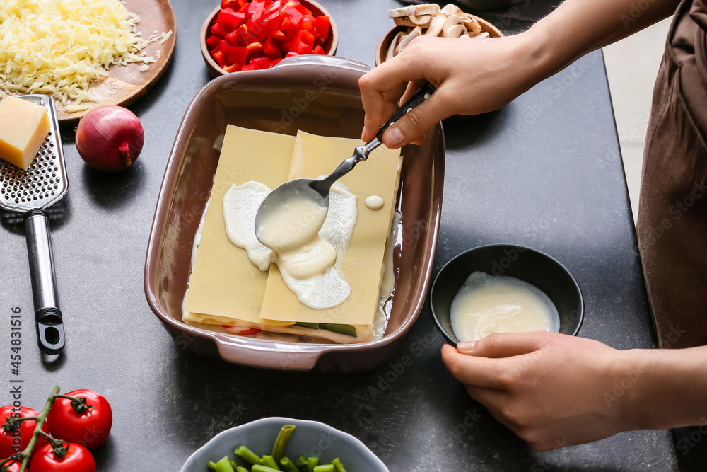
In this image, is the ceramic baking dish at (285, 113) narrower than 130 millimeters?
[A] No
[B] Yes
A
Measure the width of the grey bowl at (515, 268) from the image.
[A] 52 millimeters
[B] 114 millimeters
B
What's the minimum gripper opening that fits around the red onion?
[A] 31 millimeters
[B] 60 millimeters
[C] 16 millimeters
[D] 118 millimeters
B
